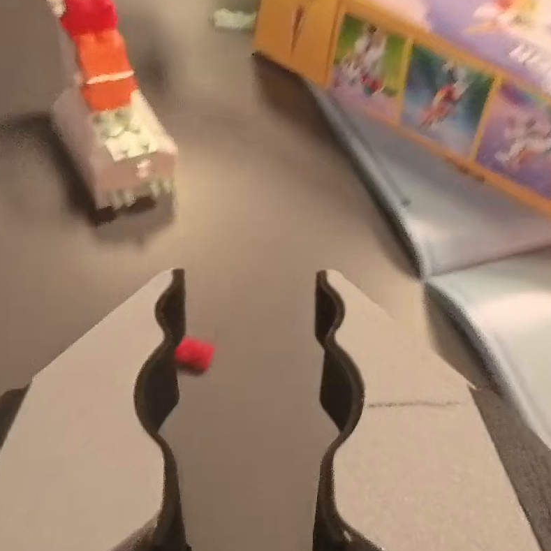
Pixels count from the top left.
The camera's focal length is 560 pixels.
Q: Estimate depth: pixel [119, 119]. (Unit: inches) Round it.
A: about 8 inches
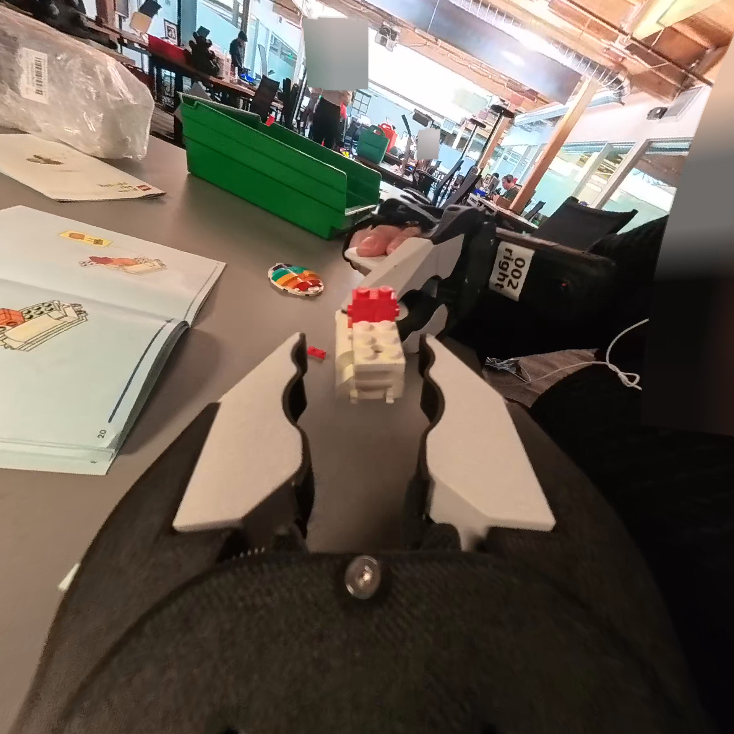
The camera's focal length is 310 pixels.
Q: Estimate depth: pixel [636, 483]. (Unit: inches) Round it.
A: about 8 inches
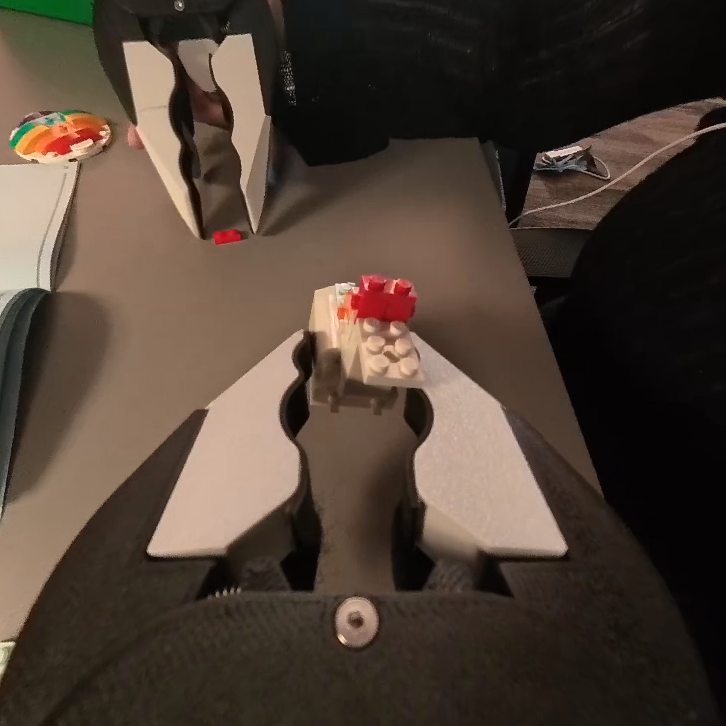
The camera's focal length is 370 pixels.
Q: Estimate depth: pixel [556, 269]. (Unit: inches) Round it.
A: about 17 inches
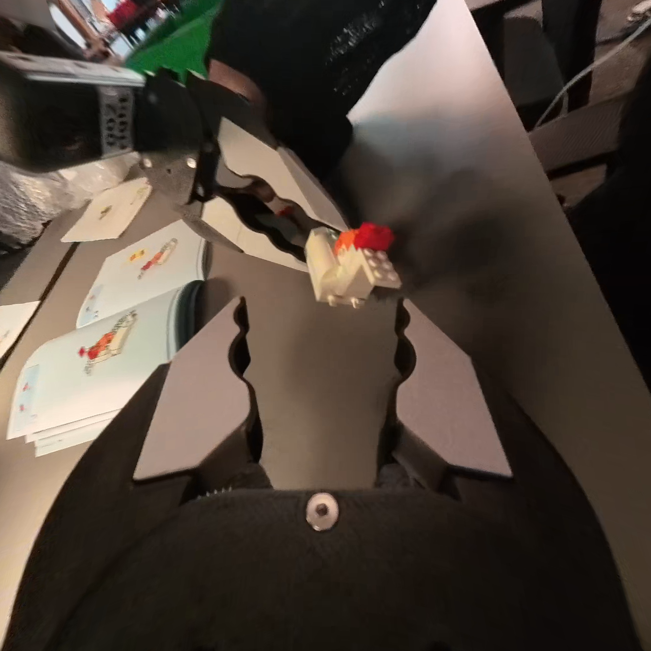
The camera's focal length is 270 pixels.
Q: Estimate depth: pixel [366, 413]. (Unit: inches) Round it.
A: about 6 inches
